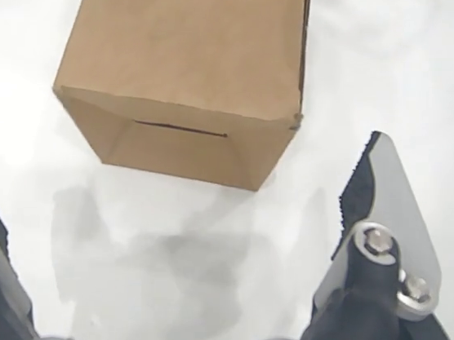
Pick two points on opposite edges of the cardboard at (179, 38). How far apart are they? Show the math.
Real size ~ 8.0 cm
Edges: (73, 27), (303, 51)
Size in pixels = sqrt((303 - 73)**2 + (51 - 27)**2) = 231 px
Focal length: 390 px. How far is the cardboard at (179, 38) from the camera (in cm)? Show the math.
Distance = focal length * real size / size in pixels = 390 * 8.0 / 231 = 13.5 cm
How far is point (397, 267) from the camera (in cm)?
7.8
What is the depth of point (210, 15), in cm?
13.8
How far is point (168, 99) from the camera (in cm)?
12.5
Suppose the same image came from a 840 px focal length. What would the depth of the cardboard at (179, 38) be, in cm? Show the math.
Distance = focal length * real size / size in pixels = 840 * 8.0 / 231 = 29.1 cm
